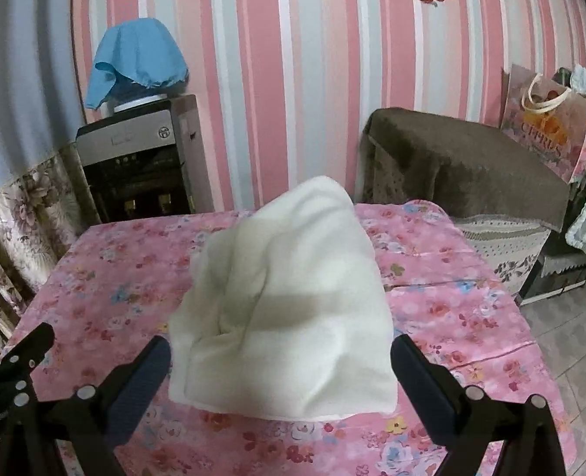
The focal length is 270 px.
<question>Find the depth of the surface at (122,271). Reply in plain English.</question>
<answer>It's roughly 47.5 cm from the lens.</answer>
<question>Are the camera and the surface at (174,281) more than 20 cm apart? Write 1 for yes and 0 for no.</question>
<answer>1</answer>
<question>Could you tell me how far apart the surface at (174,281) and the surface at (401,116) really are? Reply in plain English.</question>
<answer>Somewhere around 88.0 cm.</answer>
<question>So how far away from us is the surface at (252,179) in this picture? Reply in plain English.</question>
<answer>Its depth is about 108.4 cm.</answer>
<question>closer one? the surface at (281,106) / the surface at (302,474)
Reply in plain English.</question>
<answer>The closer one is the surface at (302,474).</answer>
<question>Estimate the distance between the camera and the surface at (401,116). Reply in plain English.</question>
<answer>The depth is 83.6 cm.</answer>
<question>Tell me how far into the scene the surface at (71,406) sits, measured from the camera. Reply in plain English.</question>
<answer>Approximately 4.6 cm.</answer>
